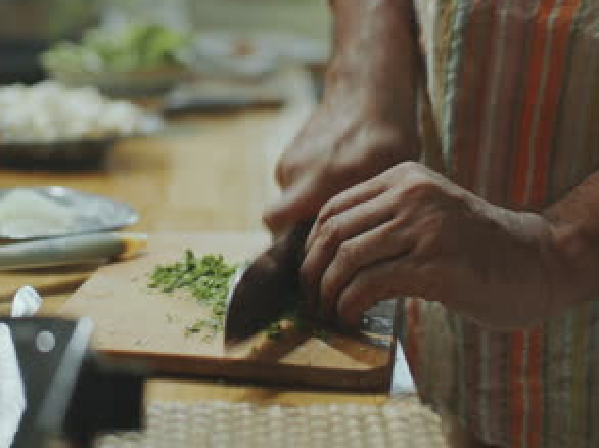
Estimate how far from the lens the glass bowl of green salad at pixel (123, 60) is.
=> Maybe 2.59 metres.
Given the ceramic dish at pixel (66, 197) and the bowl of cauliflower floret at pixel (62, 123), return the one closer to the camera.
=> The ceramic dish is nearer.
Give me a length estimate for the glass bowl of green salad at pixel (123, 60).
=> My estimate is 0.24 metres.
